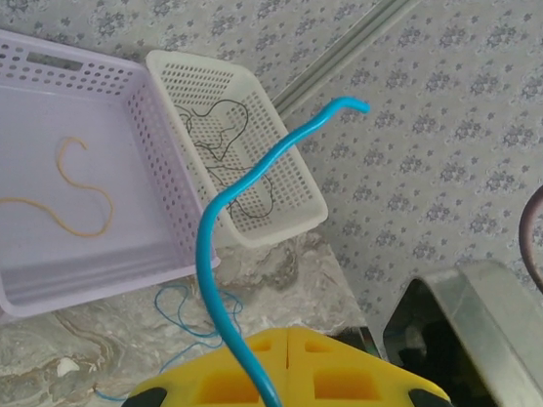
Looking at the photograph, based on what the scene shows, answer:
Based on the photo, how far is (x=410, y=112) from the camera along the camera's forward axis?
31.51 inches

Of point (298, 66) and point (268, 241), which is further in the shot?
point (298, 66)

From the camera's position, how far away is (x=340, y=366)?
71 mm

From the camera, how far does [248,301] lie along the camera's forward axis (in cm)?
62.6

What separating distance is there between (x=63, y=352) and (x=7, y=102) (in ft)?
1.077

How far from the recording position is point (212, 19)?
64.6 centimetres

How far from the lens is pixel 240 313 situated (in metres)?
0.602

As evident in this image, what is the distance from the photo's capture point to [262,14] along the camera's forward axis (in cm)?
68.2

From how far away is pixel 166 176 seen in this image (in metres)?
0.576

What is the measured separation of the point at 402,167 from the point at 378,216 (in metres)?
0.123

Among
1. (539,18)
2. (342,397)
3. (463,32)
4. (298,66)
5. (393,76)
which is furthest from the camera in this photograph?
(298,66)

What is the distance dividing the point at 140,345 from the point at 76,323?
8.0cm

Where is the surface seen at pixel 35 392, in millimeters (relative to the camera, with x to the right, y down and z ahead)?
(-235, 188, 382)

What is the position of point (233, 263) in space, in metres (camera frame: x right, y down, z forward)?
(-0.063, 0.100, 0.643)

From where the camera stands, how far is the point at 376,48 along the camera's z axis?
83.7cm

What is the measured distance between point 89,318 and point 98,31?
1.354 feet

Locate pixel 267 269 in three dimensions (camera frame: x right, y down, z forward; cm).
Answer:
(-0.8, 11.9, 68.9)

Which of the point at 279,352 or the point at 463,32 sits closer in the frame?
the point at 279,352

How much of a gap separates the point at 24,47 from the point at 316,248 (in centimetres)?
60.8

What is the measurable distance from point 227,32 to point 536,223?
65.5 centimetres

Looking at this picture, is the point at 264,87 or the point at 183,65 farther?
the point at 264,87

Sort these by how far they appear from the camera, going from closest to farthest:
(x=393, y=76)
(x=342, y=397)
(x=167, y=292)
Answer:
(x=342, y=397) < (x=167, y=292) < (x=393, y=76)

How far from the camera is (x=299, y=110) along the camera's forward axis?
980 millimetres
